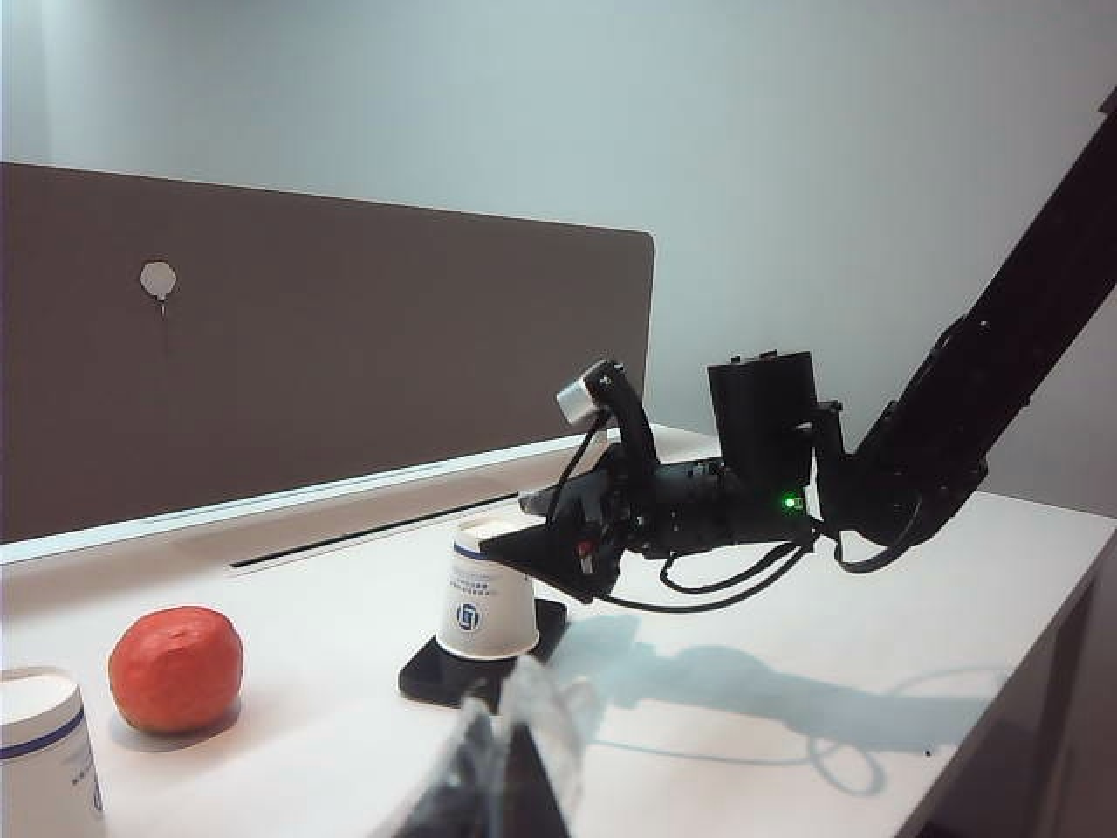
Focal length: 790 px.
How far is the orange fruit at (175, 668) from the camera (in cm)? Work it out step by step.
Actual span ~ 7.0 cm
Opposite edges: (175, 608), (175, 732)
Span in the image = 732 - 608 = 124 px
Distance from the camera = focal length * actual span / span in the image = 790 * 7.0 / 124 = 44.6 cm
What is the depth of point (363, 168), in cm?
198.0
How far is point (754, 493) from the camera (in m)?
0.47
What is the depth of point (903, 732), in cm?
51.6
